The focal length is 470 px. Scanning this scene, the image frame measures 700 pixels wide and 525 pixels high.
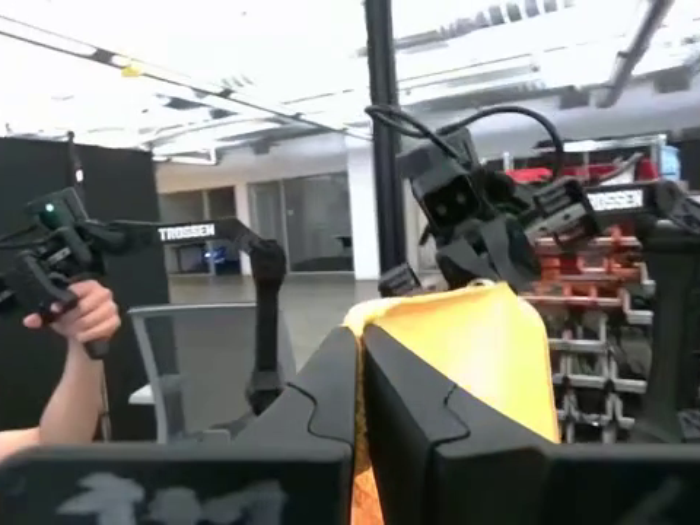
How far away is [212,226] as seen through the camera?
2.736 feet

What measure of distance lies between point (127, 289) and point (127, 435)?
79.0 cm

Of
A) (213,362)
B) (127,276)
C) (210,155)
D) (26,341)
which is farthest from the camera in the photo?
(210,155)

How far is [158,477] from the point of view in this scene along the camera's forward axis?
3.4cm

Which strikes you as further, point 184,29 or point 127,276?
point 184,29

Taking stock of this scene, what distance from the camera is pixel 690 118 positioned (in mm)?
3907

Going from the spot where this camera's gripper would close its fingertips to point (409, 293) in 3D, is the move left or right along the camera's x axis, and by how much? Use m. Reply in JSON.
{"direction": "right", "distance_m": 0.050}

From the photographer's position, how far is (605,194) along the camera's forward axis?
1.887ft

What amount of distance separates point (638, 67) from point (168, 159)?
4321mm

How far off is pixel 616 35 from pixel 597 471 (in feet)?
15.356

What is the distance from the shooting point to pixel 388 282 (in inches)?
17.09

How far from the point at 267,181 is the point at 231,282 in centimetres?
119.4

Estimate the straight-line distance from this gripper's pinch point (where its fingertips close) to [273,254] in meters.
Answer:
0.743

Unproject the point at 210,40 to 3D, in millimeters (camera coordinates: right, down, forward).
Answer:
(-1154, -1837, 3819)

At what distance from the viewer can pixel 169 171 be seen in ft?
16.262

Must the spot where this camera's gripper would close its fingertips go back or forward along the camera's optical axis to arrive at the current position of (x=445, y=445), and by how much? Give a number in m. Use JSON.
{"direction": "back", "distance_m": 0.051}

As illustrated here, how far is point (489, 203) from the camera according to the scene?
1.408ft

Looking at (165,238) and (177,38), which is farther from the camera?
(177,38)

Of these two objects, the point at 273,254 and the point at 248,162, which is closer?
the point at 273,254

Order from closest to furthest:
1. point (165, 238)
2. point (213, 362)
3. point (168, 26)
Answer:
point (165, 238) → point (213, 362) → point (168, 26)

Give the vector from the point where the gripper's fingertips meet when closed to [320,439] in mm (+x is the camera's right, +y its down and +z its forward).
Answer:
(-5, 3, -51)

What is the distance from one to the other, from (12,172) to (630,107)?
14.840 ft

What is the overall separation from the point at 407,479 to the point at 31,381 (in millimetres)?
2579

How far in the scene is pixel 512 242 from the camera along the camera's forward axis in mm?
385

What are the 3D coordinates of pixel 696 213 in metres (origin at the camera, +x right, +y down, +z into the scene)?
(0.400, -0.057, 0.581)

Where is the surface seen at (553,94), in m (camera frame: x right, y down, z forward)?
(1.856, -1.549, 4.511)

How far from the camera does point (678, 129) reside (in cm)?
393.5
